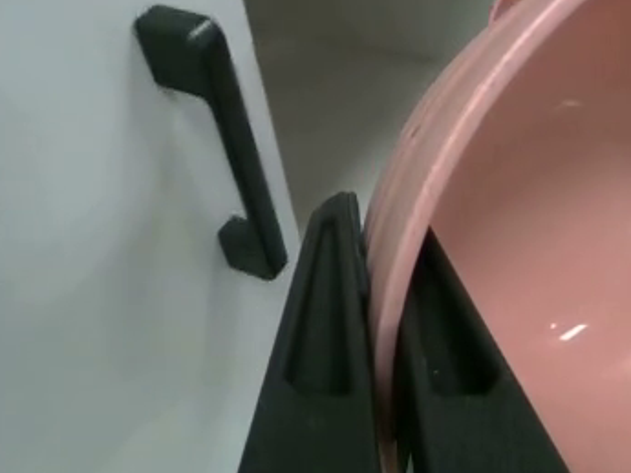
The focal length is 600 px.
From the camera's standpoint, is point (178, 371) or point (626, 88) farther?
point (178, 371)

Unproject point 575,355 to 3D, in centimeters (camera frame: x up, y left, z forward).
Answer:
(-3.4, -7.4, 16.9)

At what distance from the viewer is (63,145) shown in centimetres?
14.7

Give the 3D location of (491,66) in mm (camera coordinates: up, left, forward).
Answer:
(25, -26, 88)

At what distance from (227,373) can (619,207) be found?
0.519 feet

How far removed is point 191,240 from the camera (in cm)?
20.2

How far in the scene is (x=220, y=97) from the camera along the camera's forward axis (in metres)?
0.171

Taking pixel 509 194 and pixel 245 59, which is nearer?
pixel 509 194

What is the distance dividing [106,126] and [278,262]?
89mm

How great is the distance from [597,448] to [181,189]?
0.466ft

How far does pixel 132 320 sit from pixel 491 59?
5.38 inches

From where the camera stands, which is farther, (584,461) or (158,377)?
(158,377)

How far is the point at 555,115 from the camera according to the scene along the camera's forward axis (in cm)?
14.9

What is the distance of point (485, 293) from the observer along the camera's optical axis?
0.160 m

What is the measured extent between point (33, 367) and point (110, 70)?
79 millimetres

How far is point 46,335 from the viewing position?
15.9 cm

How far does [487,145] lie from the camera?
143 millimetres

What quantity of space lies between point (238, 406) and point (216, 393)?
2.5 cm

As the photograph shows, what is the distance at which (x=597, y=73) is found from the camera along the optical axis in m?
0.142

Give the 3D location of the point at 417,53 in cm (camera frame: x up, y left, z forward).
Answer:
(18.4, -10.5, 61.7)

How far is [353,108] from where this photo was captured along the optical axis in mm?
621
